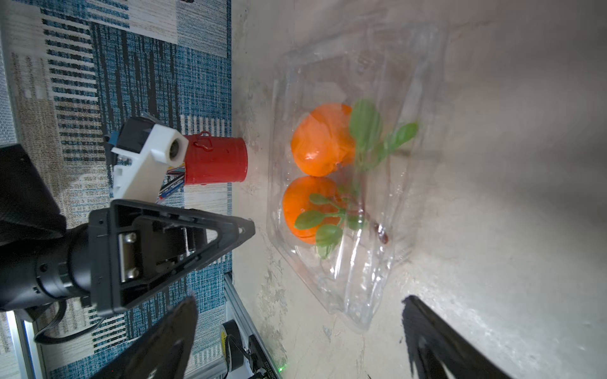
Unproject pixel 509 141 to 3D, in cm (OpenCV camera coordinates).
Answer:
(11.8, -2.5, 11.9)

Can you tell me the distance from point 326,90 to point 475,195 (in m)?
0.169

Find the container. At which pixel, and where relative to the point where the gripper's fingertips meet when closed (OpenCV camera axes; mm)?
(361, 295), offset (62, 52, 122)

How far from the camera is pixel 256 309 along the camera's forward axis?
1.497 ft

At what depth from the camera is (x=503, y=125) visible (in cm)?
12.1

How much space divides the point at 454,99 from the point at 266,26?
31.5 centimetres

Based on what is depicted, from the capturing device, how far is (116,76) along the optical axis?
0.433 m

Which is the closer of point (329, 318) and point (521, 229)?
point (521, 229)

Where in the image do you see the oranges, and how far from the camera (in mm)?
(320, 142), 183 mm

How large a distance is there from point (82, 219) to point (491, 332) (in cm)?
66.0

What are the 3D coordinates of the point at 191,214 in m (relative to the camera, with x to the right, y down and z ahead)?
(-0.079, 0.018, 0.155)

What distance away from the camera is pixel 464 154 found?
0.137 metres

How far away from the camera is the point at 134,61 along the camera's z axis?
1.457 feet

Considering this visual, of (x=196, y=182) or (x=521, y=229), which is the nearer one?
(x=521, y=229)

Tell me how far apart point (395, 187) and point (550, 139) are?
8.8 cm

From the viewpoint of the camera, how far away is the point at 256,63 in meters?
0.379

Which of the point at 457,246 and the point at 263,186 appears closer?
the point at 457,246

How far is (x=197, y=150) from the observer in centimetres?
39.2

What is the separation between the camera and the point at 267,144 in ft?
1.204
